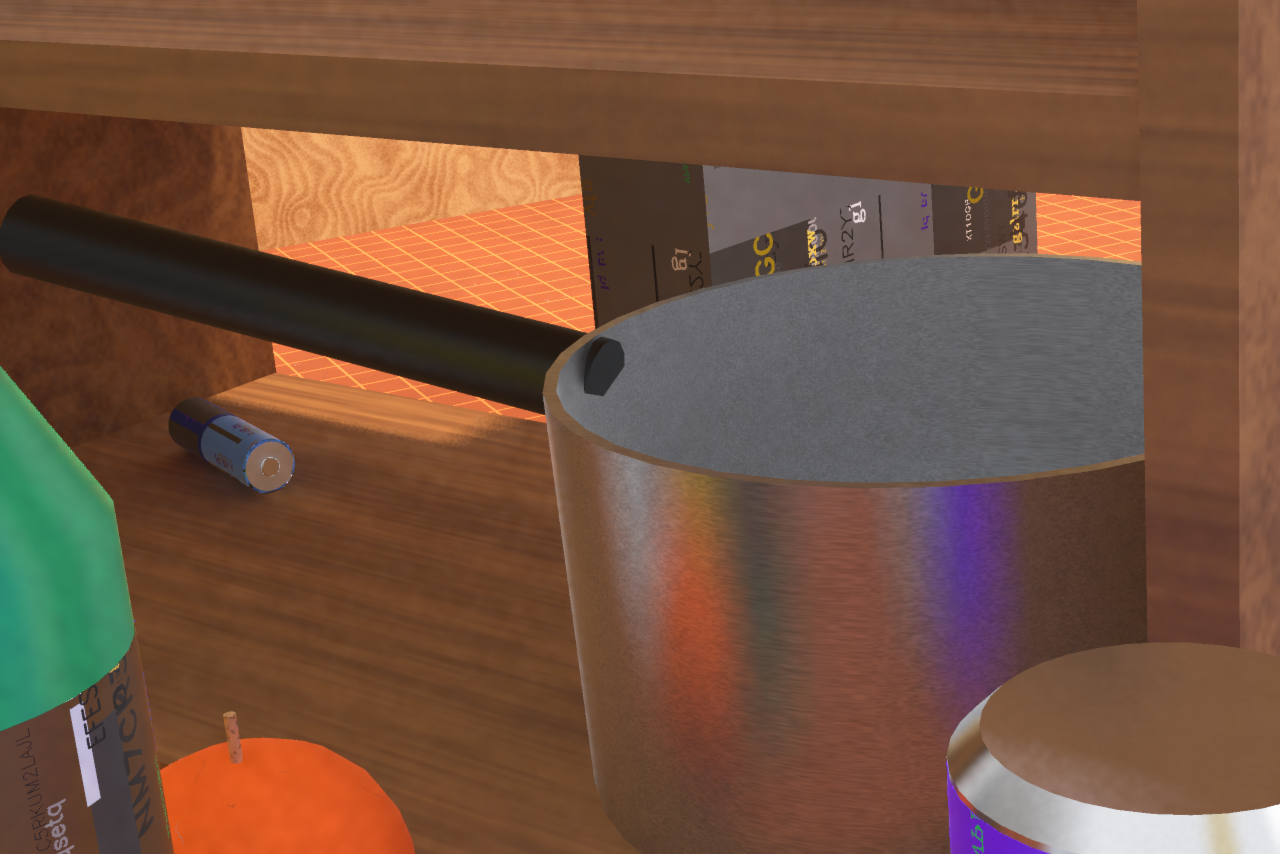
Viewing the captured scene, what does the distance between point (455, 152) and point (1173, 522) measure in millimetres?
852

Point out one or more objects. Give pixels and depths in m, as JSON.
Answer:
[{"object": "pot", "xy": [751, 588], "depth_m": 0.429}]

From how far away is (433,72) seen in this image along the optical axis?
16.29 inches

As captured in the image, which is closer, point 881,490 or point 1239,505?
point 1239,505

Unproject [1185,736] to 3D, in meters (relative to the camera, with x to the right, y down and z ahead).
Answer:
(0.063, 0.036, 0.257)

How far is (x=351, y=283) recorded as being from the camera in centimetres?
54.7

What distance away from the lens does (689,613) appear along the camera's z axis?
0.441 m

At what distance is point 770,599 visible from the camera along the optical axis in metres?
0.428

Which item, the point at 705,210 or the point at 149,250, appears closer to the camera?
the point at 149,250

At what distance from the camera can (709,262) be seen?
72.4 cm

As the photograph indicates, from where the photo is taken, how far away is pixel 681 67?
382 mm

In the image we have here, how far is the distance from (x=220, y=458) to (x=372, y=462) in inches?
1.98

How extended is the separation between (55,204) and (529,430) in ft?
0.736

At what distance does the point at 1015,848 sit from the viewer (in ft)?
0.815

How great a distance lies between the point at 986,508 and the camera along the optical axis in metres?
0.410

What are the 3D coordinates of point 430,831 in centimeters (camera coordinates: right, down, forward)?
(-4.7, 9.1, 50.0)

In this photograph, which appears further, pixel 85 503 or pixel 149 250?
pixel 149 250

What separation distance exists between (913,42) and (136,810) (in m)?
0.182
